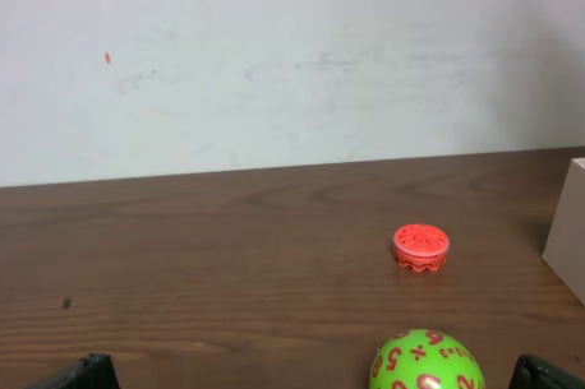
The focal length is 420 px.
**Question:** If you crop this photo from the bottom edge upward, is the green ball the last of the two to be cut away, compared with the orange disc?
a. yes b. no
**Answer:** b

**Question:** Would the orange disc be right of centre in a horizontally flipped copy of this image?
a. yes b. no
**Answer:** b

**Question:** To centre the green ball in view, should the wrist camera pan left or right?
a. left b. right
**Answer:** b

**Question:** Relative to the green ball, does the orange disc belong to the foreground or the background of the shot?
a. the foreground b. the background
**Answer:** b

